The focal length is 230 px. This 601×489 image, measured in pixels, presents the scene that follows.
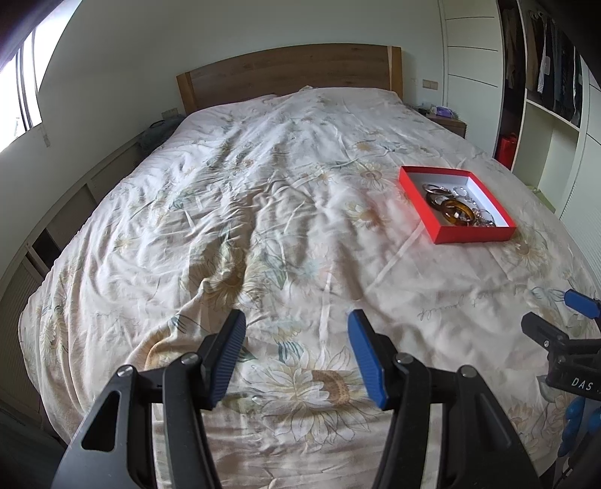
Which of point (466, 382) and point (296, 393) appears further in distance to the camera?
point (296, 393)

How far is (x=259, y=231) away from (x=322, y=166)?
0.257 meters

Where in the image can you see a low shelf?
(67, 210)

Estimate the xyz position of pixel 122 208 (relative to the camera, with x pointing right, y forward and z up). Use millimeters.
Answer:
(-575, 585, 147)

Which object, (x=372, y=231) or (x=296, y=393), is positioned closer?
(x=296, y=393)

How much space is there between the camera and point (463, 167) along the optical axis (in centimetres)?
48.5

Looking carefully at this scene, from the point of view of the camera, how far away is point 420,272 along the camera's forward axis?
0.304 meters

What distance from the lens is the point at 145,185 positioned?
0.681 m

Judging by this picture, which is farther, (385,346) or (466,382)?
(385,346)

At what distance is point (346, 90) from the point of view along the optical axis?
1.237 meters

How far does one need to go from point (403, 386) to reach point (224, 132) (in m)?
1.214

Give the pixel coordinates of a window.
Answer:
(26, 86)

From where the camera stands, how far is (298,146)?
2.209 feet

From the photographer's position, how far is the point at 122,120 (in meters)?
1.227

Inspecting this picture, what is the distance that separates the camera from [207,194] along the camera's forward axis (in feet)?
1.669

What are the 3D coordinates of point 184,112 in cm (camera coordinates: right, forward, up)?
(-100.3, 158.9, 124.6)

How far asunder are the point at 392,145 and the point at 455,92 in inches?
65.71

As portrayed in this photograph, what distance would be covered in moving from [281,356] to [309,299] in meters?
0.086

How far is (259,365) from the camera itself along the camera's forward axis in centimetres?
23.0
